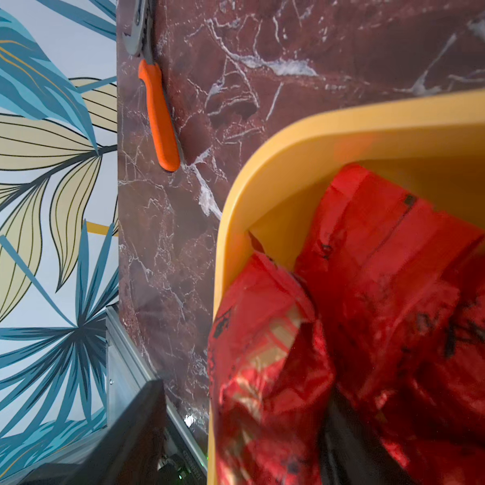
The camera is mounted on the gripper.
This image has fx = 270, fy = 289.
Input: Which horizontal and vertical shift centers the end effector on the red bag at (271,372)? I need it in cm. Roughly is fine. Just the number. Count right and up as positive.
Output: (1, 3)
